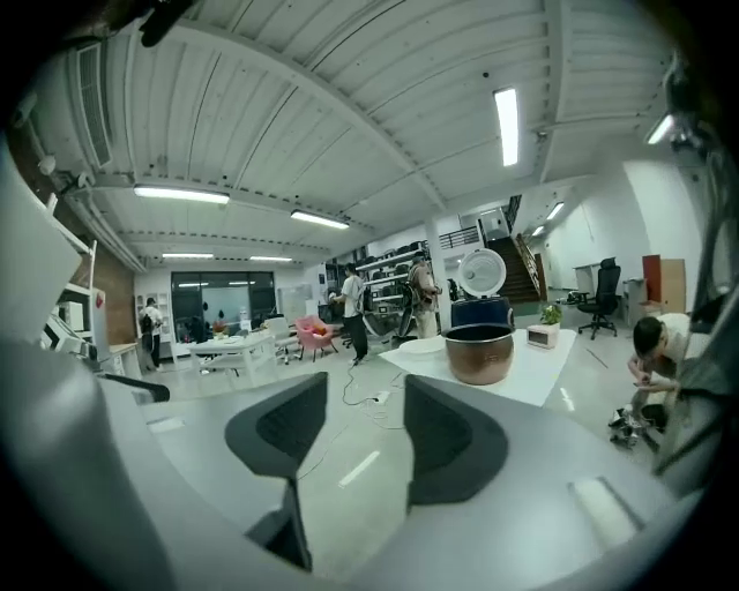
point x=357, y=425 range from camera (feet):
4
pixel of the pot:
x=479, y=352
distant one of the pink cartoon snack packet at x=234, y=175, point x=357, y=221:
Not found.
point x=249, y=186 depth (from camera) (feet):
7
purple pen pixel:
Not found.
